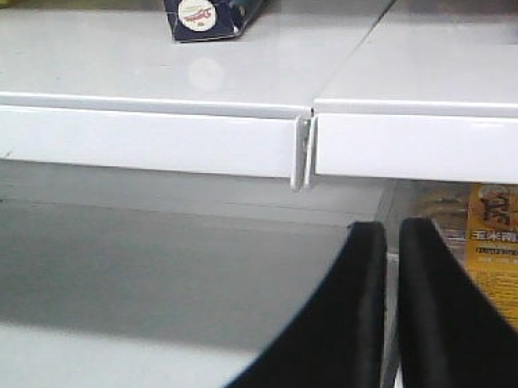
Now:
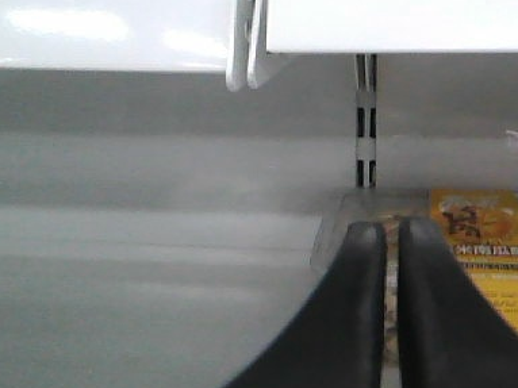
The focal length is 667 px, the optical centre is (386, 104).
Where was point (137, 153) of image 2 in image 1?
hidden
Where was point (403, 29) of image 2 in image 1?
[408, 165]
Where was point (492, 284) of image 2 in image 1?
[514, 268]
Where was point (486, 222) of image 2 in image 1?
[516, 209]
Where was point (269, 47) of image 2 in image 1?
[318, 172]
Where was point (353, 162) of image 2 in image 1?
hidden
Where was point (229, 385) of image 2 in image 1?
on the gripper
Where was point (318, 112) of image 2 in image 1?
hidden
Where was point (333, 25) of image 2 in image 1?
[361, 160]
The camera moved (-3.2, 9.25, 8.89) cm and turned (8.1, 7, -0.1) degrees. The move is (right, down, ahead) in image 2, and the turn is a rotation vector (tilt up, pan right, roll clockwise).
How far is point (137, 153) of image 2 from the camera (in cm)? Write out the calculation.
In image 1: hidden, so can't triangulate
Estimated depth ≈ 62.3 cm
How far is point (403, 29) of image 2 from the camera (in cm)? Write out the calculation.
In image 1: (408, 165)
Lens distortion: small
With the camera's turn undone = (408, 165) rotated by (-8.1, -7, 0.1) degrees = (326, 262)
Shift in y = 262 - 29 = 233 px
Pixels from centre = 262 - 104 = 158 px
Depth = (focal length * move down - pixels from centre * move ahead) / shift = (667 * 9.25 - 158 * 8.89) / 233 = (6169.75 - 1404.62) / 233 = 4765.13 / 233 = 20.5 cm
